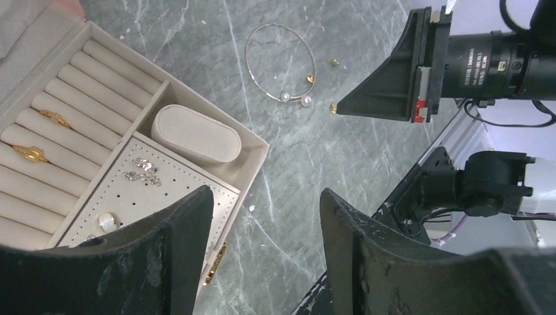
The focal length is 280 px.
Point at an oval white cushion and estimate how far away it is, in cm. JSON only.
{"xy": [195, 136], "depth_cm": 22.5}
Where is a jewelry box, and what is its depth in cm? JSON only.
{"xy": [86, 92], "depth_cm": 20.7}
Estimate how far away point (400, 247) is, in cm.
7.3
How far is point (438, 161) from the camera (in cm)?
52.9
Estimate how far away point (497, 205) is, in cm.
37.7
